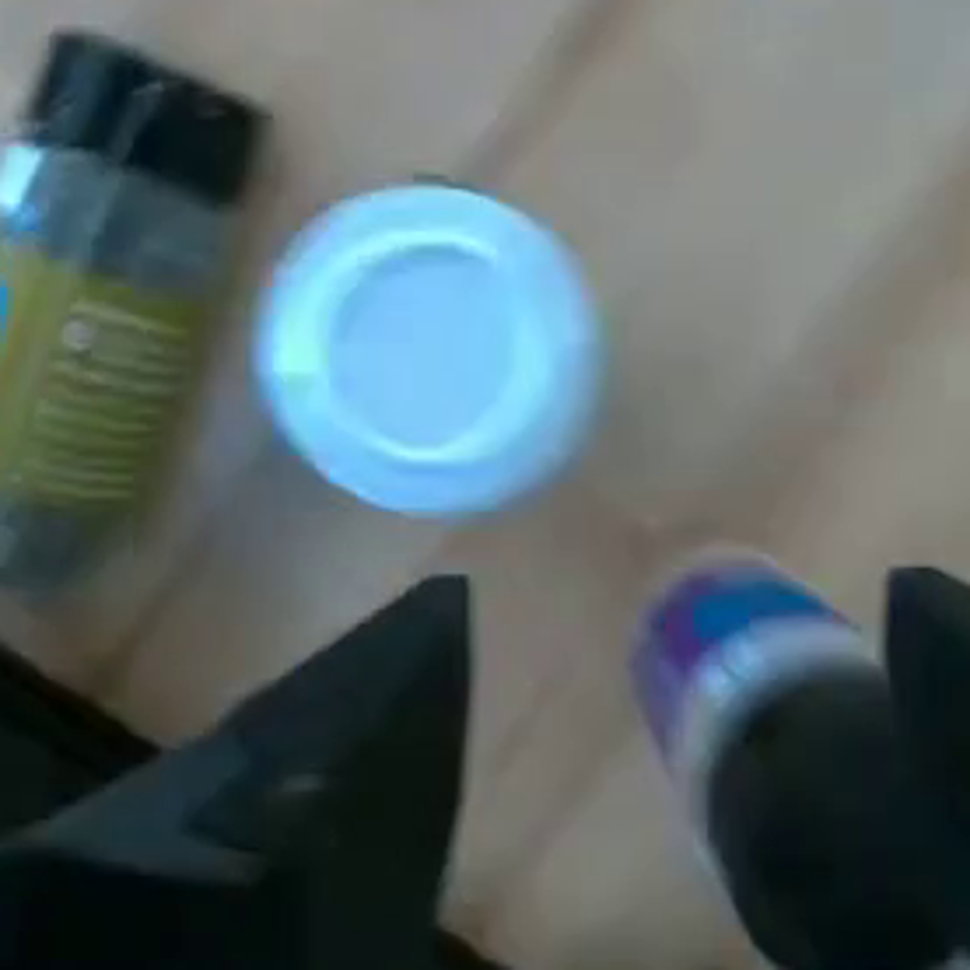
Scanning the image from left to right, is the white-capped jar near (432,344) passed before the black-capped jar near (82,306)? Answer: No
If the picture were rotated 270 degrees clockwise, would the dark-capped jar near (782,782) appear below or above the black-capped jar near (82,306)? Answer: Above
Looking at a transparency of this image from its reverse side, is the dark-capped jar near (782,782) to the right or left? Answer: Left
